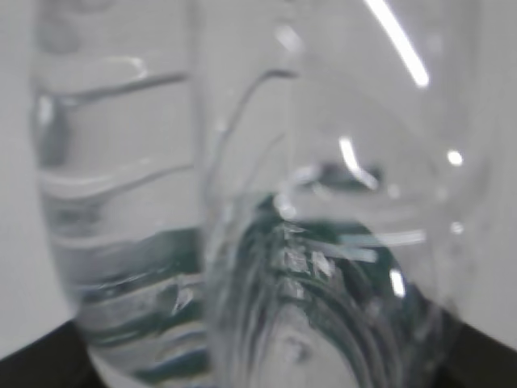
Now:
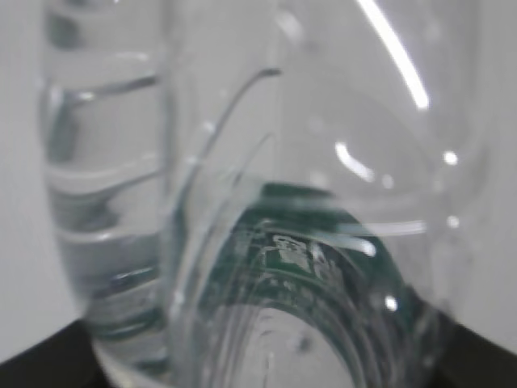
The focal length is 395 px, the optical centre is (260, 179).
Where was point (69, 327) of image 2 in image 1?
on the gripper
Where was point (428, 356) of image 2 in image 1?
on the gripper
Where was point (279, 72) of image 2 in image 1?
[297, 69]
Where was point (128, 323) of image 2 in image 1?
on the gripper
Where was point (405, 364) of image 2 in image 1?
on the gripper
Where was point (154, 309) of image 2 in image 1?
on the gripper
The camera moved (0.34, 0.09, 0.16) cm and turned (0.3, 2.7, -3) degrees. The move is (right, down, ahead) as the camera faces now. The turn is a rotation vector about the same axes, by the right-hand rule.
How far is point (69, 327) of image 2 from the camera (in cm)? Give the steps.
Match in image 1: it moves with the camera, so can't triangulate
Estimated depth: about 7.8 cm
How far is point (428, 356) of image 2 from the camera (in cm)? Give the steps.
Match in image 1: it moves with the camera, so can't triangulate
Estimated depth: about 6.7 cm
